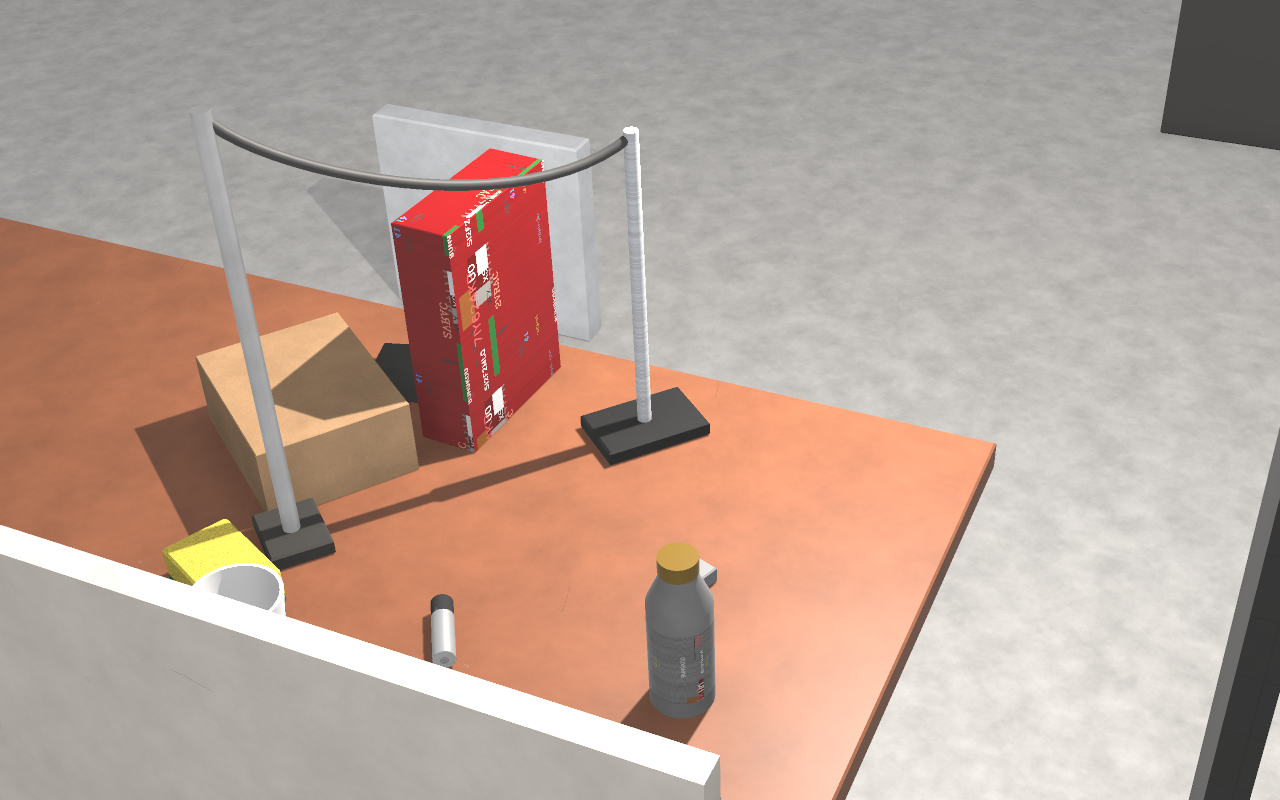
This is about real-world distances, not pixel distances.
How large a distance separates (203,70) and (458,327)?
3184mm

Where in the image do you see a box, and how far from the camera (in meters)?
(478,300), 1.365 meters

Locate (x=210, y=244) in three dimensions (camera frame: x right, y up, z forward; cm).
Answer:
(-94.7, 34.3, 346.5)

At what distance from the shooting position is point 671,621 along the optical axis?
1100mm

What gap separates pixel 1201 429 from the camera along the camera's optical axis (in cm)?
277.7

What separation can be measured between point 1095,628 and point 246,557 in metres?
1.52

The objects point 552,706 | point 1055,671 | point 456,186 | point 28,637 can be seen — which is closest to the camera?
point 552,706

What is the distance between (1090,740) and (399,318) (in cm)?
119.9

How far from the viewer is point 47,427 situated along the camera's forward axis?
1.49 metres

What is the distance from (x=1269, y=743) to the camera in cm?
218.9

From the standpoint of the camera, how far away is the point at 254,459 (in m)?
1.33

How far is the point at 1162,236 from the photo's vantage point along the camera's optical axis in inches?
130.96

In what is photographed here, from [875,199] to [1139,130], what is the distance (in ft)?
2.37

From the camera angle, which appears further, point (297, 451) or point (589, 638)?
point (297, 451)

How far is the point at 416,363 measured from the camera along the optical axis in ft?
4.59

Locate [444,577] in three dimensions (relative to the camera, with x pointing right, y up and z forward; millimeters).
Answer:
(-161, -146, 1291)

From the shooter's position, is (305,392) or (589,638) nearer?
(589,638)

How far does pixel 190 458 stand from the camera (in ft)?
4.72
